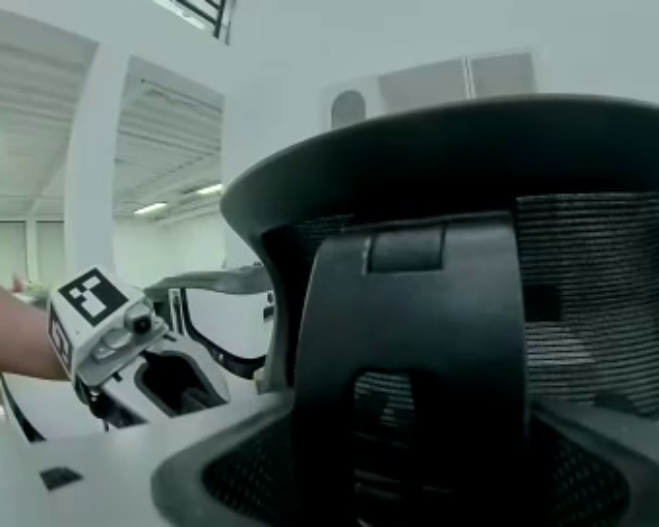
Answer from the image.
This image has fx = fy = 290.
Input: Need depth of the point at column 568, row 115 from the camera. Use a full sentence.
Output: The distance from the camera to the point at column 568, row 115 is 7 cm.
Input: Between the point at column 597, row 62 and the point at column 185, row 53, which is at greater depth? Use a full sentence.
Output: Depth comparison of the point at column 597, row 62 and the point at column 185, row 53: the farther is the point at column 185, row 53.
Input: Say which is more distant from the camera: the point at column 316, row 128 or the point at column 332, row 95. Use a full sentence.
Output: When the point at column 316, row 128 and the point at column 332, row 95 are compared by camera distance, the farther is the point at column 316, row 128.
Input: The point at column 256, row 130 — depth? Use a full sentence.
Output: The camera sees the point at column 256, row 130 at a depth of 189 cm.
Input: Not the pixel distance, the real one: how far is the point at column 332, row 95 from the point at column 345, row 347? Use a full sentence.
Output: A string stretched from the point at column 332, row 95 to the point at column 345, row 347 would measure 149 cm.
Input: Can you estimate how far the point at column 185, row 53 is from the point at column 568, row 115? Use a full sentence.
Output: A straight line from the point at column 568, row 115 to the point at column 185, row 53 would be 255 cm long.
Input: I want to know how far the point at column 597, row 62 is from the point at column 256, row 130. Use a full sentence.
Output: The point at column 256, row 130 lies at a distance from the point at column 597, row 62 of about 196 cm.
